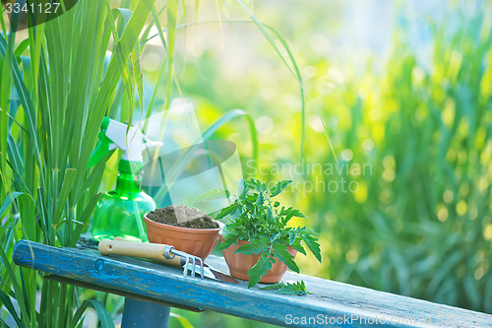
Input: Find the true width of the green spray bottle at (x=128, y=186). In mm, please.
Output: 95 mm
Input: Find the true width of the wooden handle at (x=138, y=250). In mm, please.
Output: 23 mm
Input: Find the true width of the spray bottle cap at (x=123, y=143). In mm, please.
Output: 107 mm
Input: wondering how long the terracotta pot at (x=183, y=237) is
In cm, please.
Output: 11.6 cm
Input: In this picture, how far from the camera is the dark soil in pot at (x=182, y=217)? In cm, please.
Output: 132.9 cm
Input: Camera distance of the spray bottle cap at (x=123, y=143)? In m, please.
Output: 1.349 m
